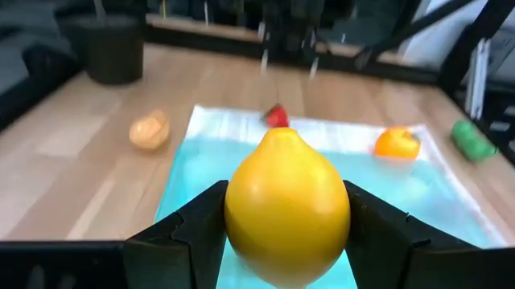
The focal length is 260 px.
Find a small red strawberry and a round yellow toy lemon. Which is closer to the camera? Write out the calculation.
Small red strawberry: at (276, 116), depth ≈ 35.8 cm
Round yellow toy lemon: at (288, 213), depth ≈ 7.1 cm
Depths: 7.1 < 35.8
Closer to the camera: round yellow toy lemon
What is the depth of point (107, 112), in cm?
36.7
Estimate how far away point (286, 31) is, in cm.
53.7
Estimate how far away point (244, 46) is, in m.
0.574
